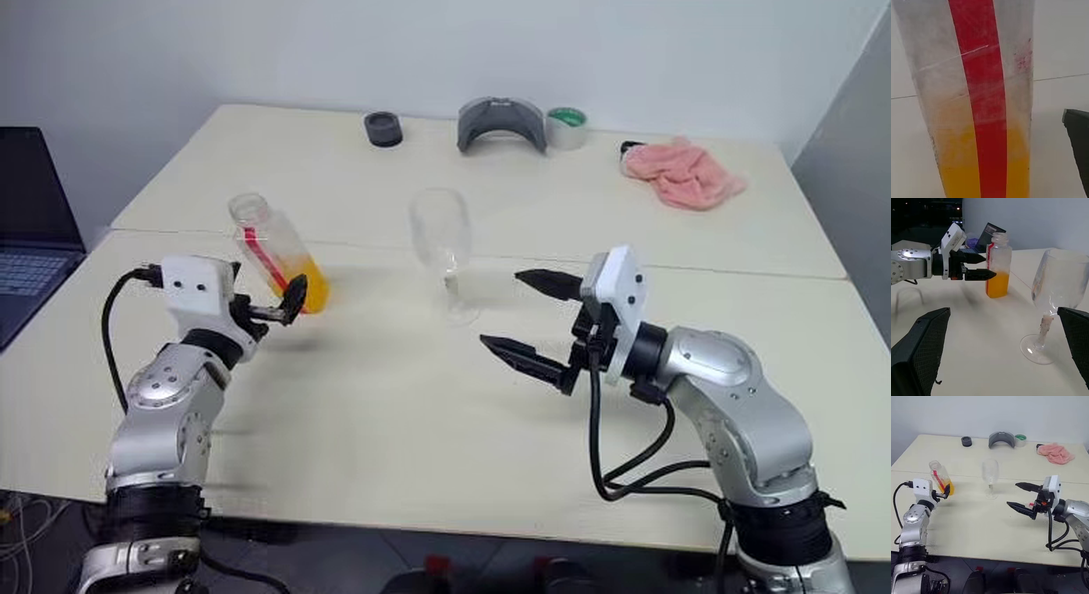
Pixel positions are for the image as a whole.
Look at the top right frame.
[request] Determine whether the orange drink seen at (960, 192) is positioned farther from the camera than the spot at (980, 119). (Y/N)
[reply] Y
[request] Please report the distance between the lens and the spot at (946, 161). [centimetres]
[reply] 11.6 centimetres
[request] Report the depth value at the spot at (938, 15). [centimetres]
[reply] 8.3 centimetres
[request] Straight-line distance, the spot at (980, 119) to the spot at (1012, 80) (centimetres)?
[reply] 1.9 centimetres
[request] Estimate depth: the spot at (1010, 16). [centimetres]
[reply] 8.7 centimetres
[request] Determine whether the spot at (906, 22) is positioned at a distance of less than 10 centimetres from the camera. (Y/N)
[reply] Y
